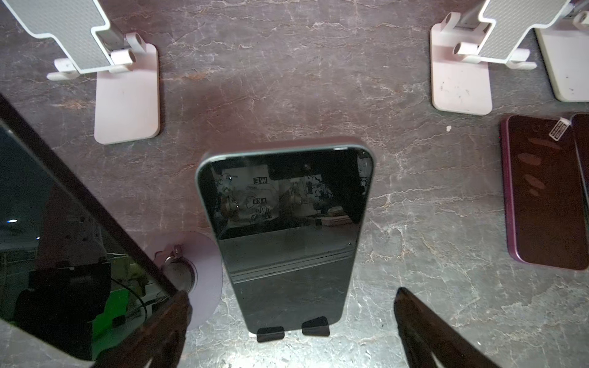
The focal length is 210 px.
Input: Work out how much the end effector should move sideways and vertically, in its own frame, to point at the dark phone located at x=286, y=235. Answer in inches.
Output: left 0.1 inches and up 0.9 inches
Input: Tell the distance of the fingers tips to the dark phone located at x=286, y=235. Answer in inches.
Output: 1.1 inches
